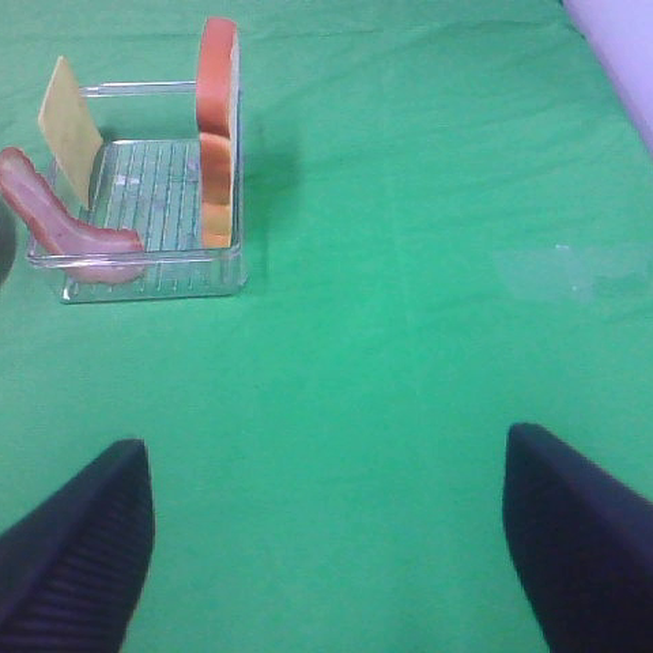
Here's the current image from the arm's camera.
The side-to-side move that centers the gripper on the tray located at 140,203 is 12.6 cm left.
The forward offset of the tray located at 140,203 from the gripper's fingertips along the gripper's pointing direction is 41.1 cm.
